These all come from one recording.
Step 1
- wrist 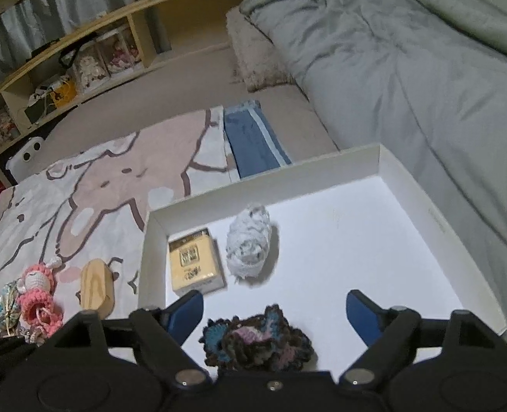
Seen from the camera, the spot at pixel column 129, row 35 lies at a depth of 95.1 centimeters.
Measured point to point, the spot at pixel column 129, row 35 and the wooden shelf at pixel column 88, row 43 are 19.6 centimeters apart.
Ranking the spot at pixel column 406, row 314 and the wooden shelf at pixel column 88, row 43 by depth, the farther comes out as the wooden shelf at pixel column 88, row 43.
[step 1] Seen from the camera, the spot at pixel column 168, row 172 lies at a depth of 49.8 centimeters.
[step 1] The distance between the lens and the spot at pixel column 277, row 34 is 62.1 centimeters.
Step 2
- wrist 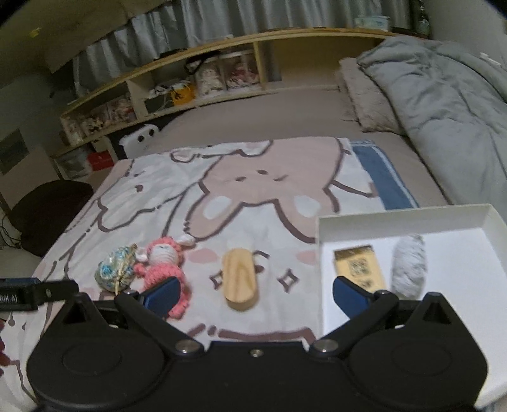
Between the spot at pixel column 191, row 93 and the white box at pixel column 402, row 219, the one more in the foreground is the white box at pixel column 402, row 219.
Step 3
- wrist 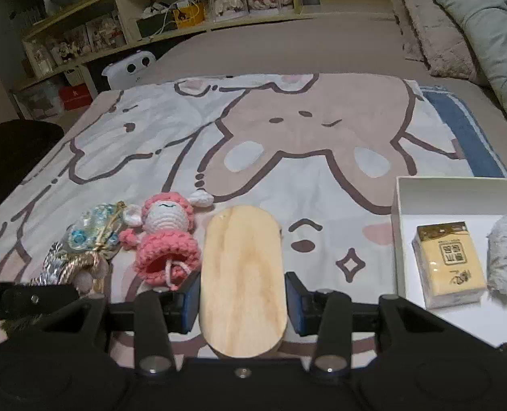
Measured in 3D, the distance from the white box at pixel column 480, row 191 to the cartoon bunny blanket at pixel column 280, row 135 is 28.2 centimeters.
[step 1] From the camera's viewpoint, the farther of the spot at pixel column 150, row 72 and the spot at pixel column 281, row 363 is the spot at pixel column 150, row 72.
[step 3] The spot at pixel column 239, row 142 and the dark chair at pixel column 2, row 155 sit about 106.9 centimeters from each other.
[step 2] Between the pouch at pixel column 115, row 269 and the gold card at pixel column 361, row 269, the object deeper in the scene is the pouch.
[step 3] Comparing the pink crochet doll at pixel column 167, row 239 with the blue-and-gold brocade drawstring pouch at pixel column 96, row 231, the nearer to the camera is the pink crochet doll.
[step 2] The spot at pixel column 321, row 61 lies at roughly 105.5 centimeters from the camera.
